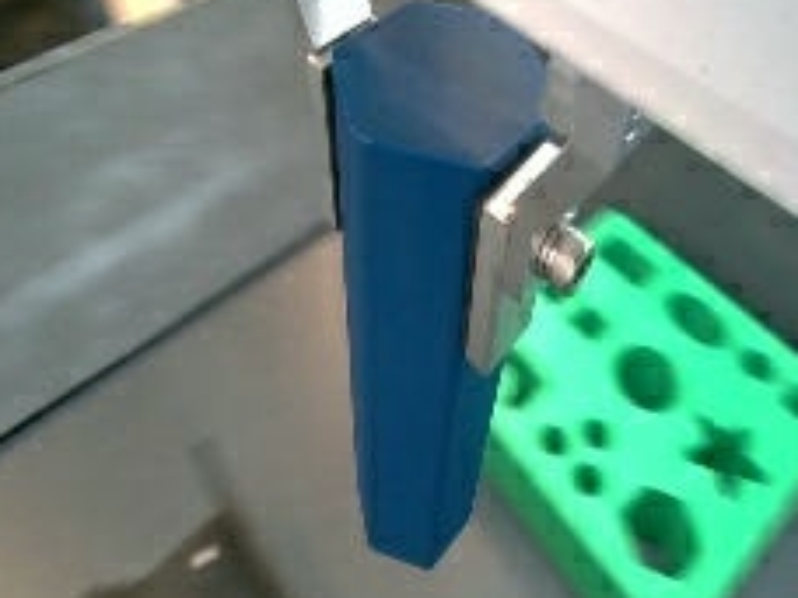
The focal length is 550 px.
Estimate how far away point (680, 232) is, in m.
0.505
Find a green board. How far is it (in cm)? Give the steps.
Location: (649, 435)
Edge pixels: (551, 553), (740, 310)
Size in pixels = sqrt((740 - 551)^2 + (553 - 310)^2) = 308 px
True size: about 23.2 cm
Distance from the camera = focal length * true size / size in pixels = 550 * 23.2 / 308 = 41.4 cm
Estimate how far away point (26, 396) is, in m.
0.475
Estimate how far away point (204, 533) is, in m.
0.414
